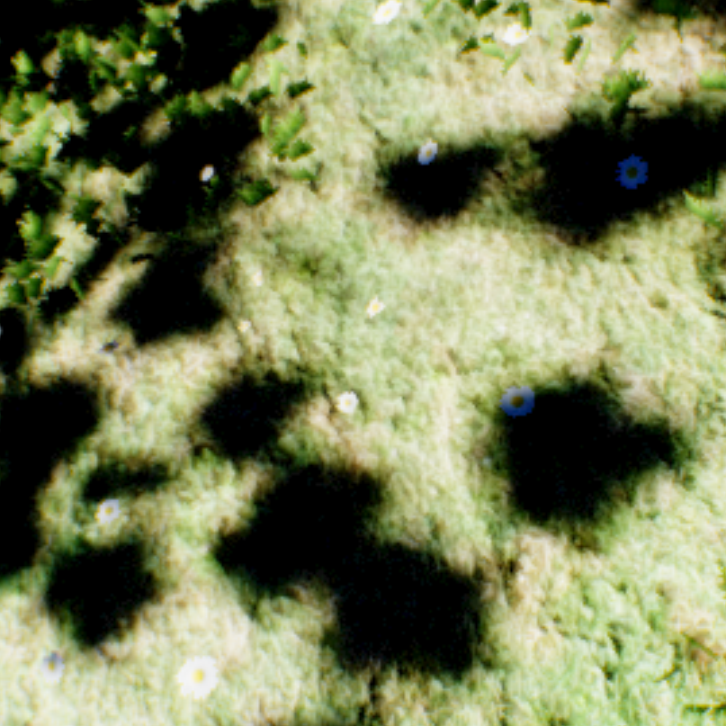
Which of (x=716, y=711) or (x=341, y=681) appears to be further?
(x=341, y=681)

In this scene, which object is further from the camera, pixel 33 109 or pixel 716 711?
pixel 33 109

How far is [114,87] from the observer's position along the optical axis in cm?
303

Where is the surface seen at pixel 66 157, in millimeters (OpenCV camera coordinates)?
(-992, -694, 3012)

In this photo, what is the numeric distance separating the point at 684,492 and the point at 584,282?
540 millimetres

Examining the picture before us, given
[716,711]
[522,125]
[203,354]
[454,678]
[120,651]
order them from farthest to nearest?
[203,354], [120,651], [522,125], [454,678], [716,711]

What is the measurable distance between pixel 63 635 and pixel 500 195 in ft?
5.51

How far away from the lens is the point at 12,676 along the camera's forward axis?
2.51m

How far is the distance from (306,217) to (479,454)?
880 millimetres

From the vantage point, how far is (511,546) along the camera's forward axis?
192 cm

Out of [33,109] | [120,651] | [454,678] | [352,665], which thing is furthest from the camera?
[33,109]

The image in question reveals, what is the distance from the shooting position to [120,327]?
106 inches

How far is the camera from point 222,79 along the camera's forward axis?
9.11ft

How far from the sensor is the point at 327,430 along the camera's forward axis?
2239mm

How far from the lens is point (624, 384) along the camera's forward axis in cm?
188

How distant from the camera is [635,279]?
6.38 ft

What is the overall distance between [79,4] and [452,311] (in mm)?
2085

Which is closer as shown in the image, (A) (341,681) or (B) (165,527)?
(A) (341,681)

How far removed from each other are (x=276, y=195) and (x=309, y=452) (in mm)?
777

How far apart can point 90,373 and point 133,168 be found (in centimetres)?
69

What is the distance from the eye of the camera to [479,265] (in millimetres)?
2141

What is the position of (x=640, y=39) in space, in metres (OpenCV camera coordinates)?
(0.70, -0.80, 2.10)

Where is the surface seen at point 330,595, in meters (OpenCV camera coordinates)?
(-0.07, 0.56, 2.10)
